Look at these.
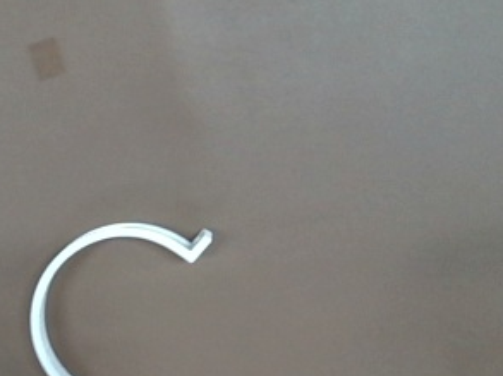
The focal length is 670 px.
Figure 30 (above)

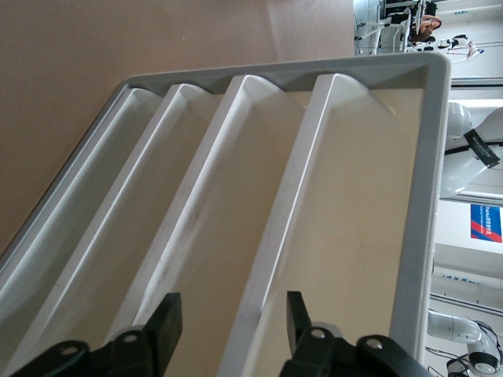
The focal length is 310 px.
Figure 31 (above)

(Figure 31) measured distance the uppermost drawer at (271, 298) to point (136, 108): 23.2 cm
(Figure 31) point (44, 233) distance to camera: 24.0 cm
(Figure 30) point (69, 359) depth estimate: 54.9 cm
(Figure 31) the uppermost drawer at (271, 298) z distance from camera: 15.3 cm
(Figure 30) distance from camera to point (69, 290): 54.4 cm
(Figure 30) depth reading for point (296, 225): 56.8 cm
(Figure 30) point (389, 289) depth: 58.6 cm
